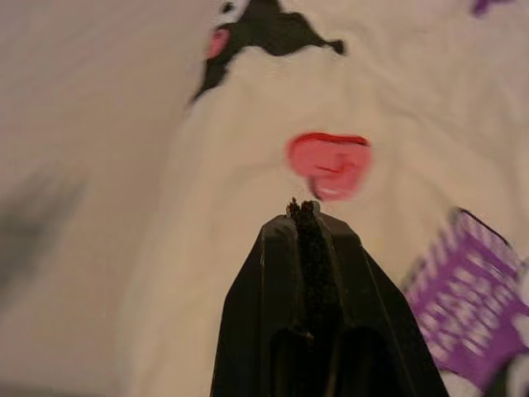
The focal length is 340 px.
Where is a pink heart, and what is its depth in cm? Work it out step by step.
Location: (329, 165)
Edge pixels: (290, 166), (369, 166)
Size in pixels = 369 − 290 = 79 px
Actual size ≈ 6.3 cm
Depth = focal length × actual size / size in pixels = 340 × 6.3 / 79 = 27.1 cm
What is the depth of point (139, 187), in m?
0.349
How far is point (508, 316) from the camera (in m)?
0.207
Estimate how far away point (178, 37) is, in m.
0.446
